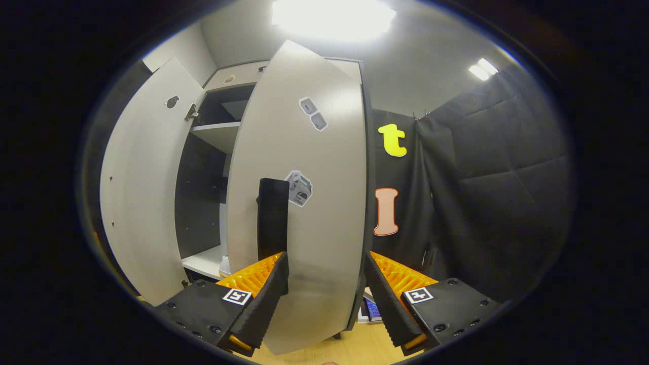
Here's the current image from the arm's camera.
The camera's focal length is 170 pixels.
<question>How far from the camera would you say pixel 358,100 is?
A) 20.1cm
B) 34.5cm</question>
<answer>B</answer>
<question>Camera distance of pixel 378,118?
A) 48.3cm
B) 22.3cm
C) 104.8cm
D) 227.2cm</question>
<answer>C</answer>
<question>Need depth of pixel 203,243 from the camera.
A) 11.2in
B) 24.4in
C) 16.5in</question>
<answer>C</answer>
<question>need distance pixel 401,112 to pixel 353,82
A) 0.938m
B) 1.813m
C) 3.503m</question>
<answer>A</answer>
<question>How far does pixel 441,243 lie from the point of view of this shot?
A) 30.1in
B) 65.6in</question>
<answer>A</answer>
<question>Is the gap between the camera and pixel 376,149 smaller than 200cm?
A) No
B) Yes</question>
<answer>B</answer>
